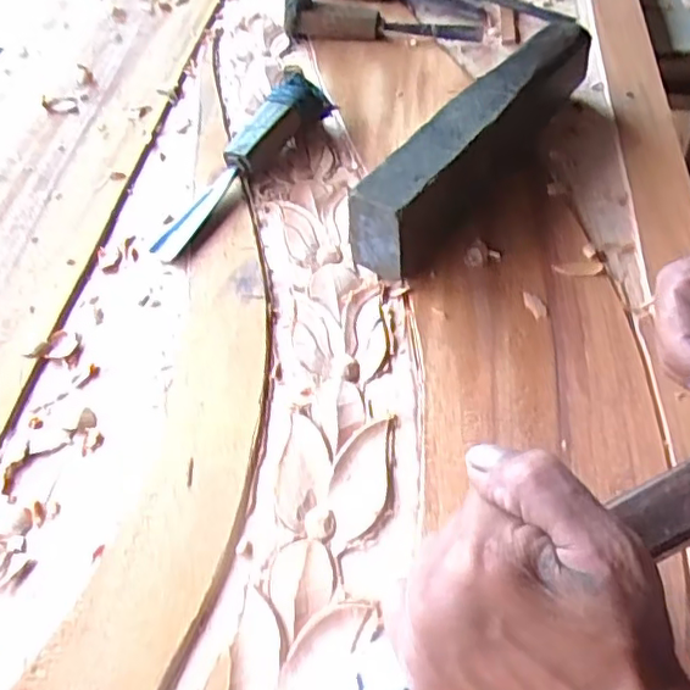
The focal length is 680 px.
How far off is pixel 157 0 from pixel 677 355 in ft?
2.057

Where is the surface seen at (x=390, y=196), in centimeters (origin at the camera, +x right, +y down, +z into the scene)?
(2.7, -8.7, 40.0)

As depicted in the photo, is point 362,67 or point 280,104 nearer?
point 280,104

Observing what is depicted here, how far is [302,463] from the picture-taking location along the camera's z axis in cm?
36.2

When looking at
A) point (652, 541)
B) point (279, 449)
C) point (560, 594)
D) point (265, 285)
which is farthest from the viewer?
point (265, 285)

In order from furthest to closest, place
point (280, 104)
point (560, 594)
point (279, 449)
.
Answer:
point (280, 104), point (279, 449), point (560, 594)

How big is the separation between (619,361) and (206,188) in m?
0.306

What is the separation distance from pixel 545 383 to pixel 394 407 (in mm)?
86

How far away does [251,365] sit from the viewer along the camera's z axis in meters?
0.405

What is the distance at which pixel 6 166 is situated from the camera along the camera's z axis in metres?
0.524

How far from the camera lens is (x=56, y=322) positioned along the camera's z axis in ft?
1.412

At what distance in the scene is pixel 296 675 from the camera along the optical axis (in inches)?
11.77

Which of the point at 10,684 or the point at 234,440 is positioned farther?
the point at 234,440

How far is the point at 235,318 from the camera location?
1.409 feet

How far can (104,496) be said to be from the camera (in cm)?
35.8

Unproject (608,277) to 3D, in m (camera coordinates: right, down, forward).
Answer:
(0.167, -0.043, 0.432)

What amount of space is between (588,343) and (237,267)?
22.4 centimetres

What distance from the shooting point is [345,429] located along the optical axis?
375 mm

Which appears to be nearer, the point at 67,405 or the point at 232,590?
the point at 232,590

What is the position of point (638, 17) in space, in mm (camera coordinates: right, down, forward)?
(270, -301, 629)

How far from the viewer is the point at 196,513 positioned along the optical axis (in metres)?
0.346

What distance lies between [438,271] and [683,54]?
0.393m

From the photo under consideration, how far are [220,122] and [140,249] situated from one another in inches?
5.63
